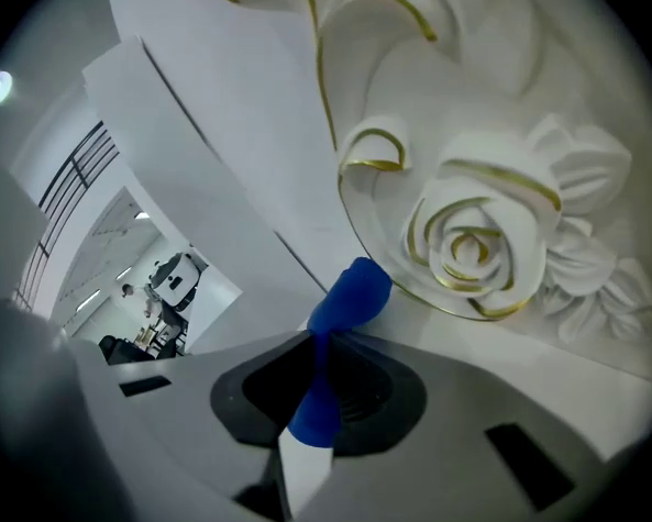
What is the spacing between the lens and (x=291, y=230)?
0.445 metres

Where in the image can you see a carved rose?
(476, 245)

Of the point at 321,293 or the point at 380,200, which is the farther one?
the point at 321,293

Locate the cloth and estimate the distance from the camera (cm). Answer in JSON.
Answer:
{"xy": [344, 303], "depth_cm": 11.4}

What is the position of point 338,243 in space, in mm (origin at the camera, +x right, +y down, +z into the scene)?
(21, -31, 289)

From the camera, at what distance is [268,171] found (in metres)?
0.266

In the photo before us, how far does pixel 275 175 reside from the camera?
0.851 feet

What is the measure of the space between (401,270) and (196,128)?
0.700 meters

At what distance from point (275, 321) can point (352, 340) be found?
2.299 ft

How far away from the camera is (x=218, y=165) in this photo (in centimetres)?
44.1

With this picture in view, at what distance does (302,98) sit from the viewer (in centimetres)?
10.5

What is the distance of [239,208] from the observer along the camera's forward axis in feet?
1.701

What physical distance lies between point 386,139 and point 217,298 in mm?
872

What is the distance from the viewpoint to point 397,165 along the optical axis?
0.225ft

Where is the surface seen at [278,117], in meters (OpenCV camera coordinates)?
(-0.051, -0.157, 0.141)

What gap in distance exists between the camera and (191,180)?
409mm

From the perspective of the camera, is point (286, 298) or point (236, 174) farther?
point (286, 298)

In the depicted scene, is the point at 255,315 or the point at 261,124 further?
the point at 255,315

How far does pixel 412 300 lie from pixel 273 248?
56.2 centimetres
